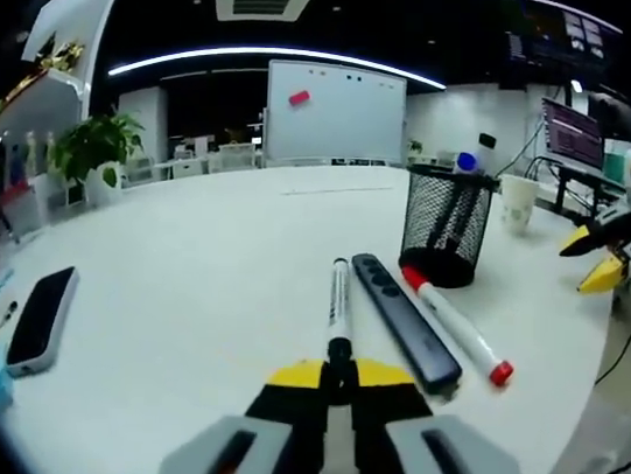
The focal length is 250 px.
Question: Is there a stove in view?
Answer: no

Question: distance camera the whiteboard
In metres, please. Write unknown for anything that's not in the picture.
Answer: Looks like 1.30 metres.

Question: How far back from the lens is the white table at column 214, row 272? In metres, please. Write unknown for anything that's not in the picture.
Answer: Maybe 0.23 metres.

